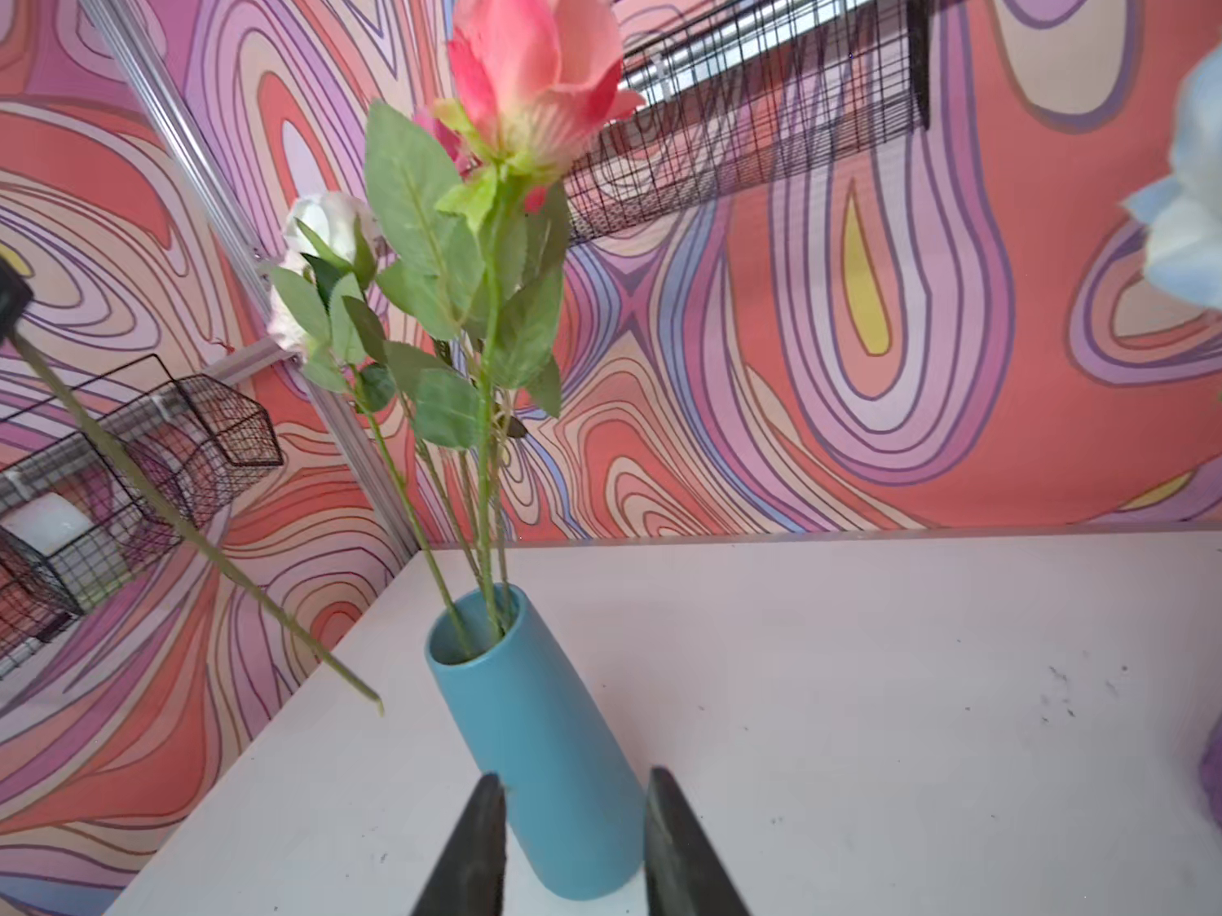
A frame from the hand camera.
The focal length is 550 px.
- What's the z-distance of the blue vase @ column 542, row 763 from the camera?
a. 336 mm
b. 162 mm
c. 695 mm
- a
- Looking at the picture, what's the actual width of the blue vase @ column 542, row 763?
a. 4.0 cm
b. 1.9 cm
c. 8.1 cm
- c
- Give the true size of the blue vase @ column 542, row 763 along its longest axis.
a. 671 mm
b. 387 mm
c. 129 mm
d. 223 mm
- d
